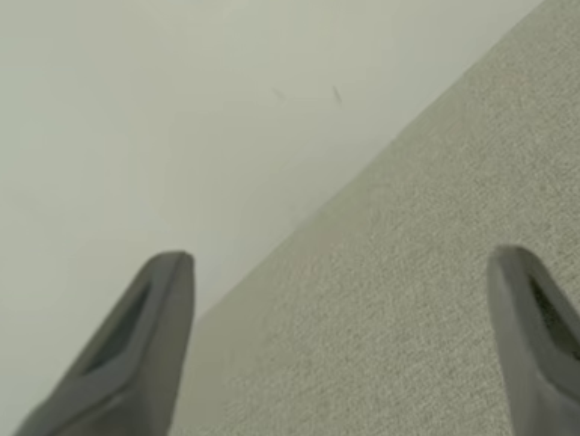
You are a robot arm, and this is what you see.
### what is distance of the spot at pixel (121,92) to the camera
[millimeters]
Approximately 618 millimetres.

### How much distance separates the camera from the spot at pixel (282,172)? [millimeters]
Approximately 646 millimetres.

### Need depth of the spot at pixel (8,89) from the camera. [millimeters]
Approximately 626 millimetres.

